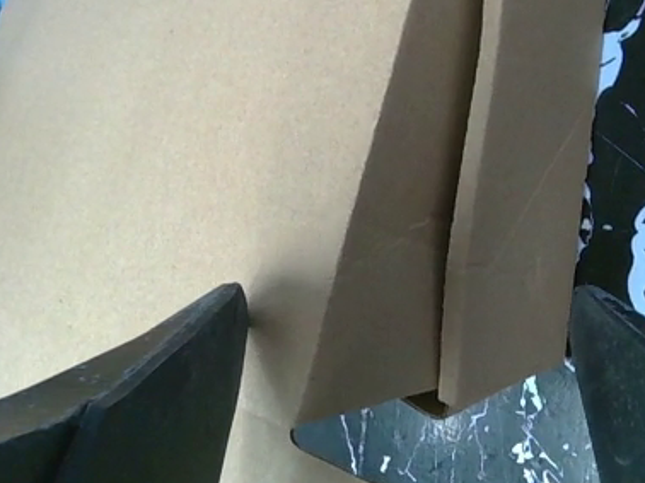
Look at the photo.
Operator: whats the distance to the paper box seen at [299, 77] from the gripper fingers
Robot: 2.4 in.
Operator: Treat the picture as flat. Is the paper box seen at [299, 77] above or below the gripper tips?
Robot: Above.
